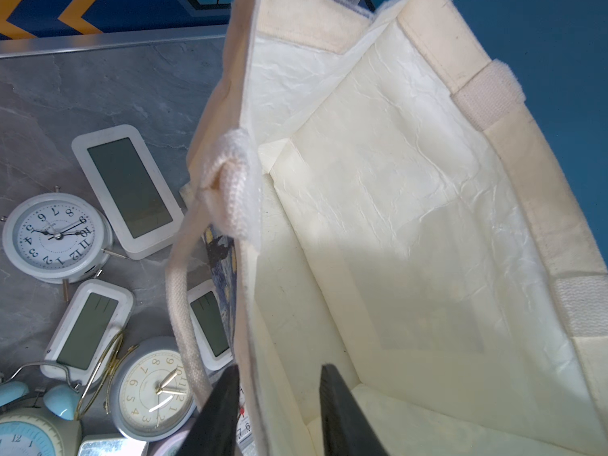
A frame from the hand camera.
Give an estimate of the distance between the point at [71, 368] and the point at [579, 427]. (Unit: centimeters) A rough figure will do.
Just about 42 centimeters.
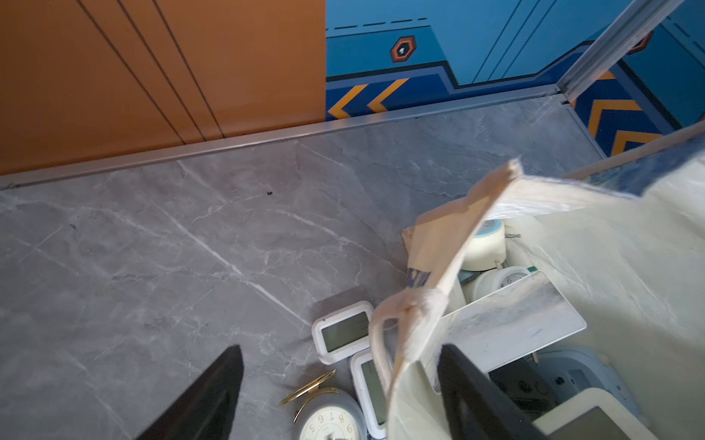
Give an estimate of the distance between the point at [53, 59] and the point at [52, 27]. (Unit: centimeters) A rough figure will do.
Just about 4 centimeters.
